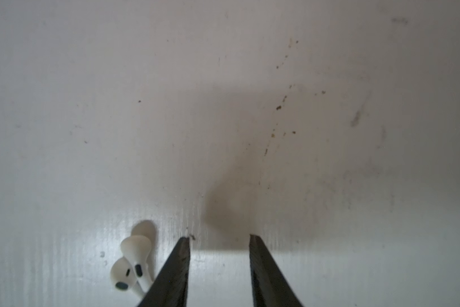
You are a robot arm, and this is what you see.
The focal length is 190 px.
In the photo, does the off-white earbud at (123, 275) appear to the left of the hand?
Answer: Yes.
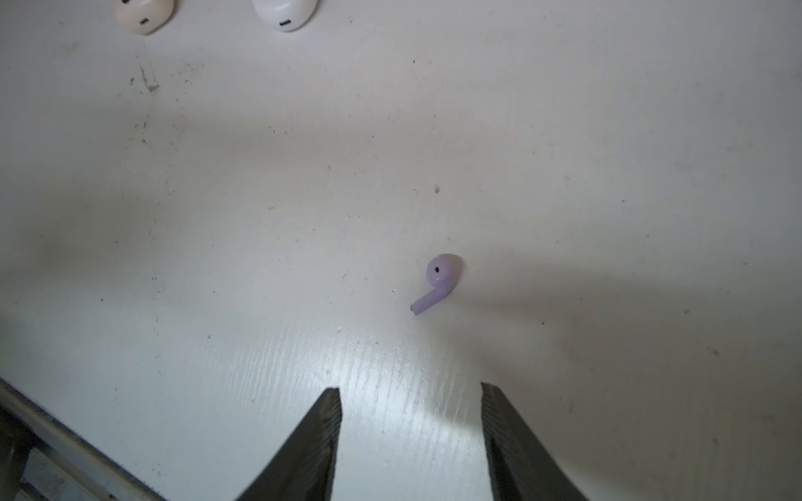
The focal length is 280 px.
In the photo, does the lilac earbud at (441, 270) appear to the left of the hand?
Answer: No.
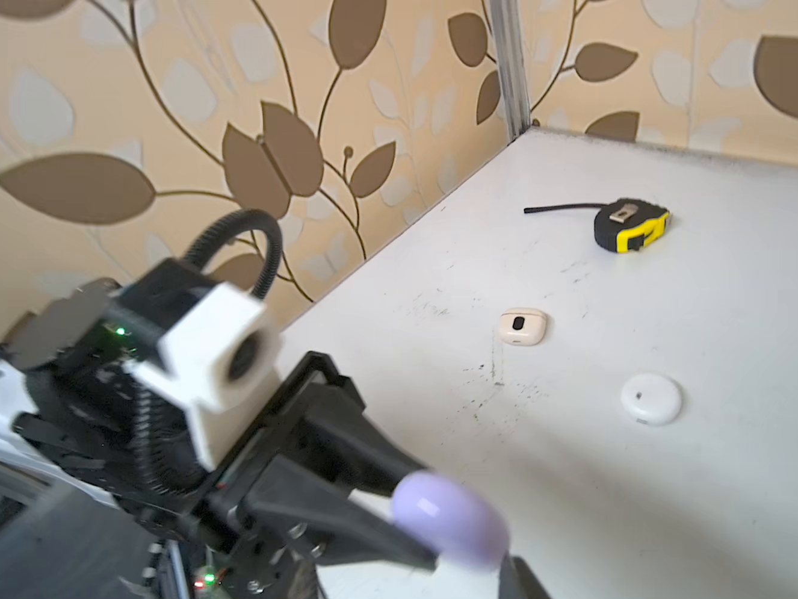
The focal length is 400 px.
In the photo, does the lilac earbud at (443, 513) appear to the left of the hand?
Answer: No.
